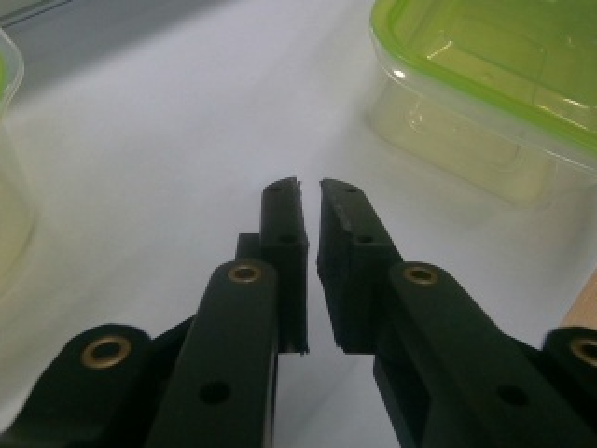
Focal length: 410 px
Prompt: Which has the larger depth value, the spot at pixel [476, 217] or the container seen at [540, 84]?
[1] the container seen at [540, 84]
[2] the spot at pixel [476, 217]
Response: 1

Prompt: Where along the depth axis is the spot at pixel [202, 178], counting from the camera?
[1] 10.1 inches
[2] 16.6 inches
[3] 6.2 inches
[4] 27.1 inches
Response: 3

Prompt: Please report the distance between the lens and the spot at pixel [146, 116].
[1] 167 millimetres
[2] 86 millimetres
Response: 1

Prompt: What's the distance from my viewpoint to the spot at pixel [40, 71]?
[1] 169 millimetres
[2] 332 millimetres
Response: 1

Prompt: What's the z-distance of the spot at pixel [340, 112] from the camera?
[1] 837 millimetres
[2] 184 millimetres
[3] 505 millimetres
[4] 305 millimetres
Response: 2

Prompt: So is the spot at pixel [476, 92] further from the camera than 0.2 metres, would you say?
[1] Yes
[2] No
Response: 2

